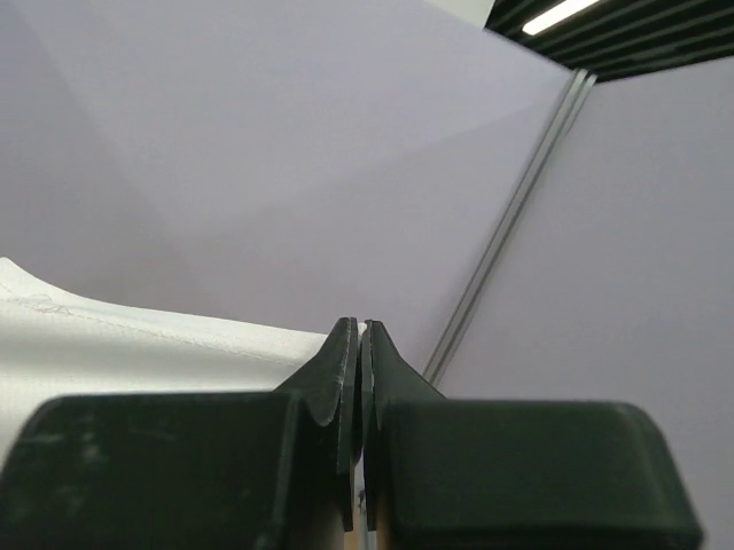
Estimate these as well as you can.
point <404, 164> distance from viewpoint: 81 centimetres.
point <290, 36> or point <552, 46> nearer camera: Point <290, 36>.
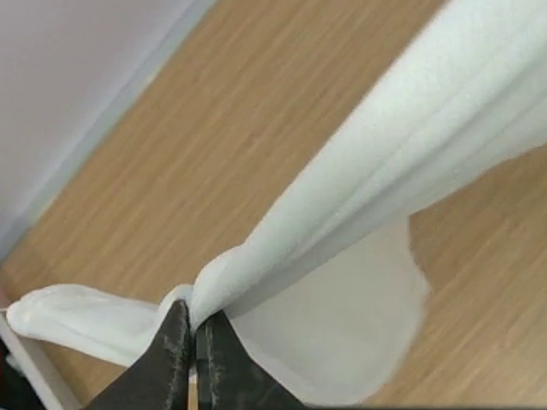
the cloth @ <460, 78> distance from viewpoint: 14 centimetres.
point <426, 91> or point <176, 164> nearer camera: Point <426, 91>.
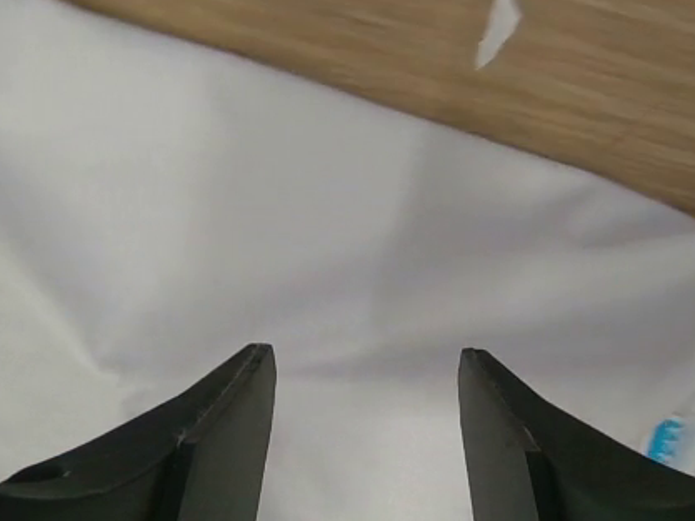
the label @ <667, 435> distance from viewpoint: 24 centimetres.
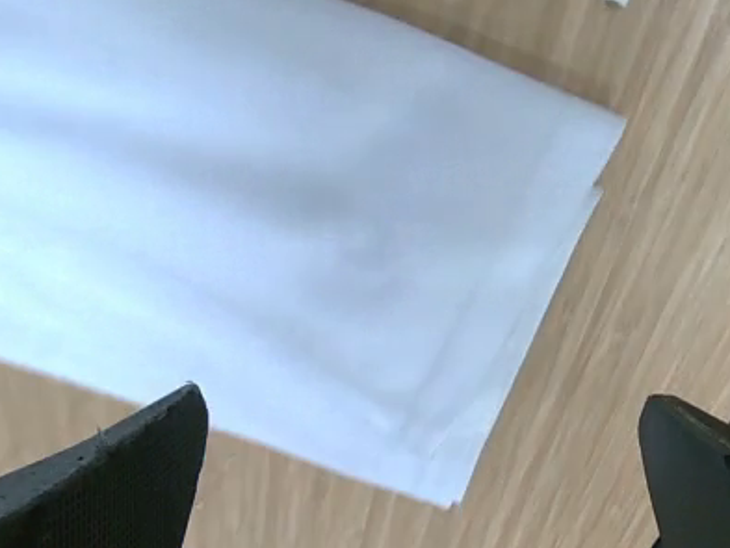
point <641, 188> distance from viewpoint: 23 centimetres.
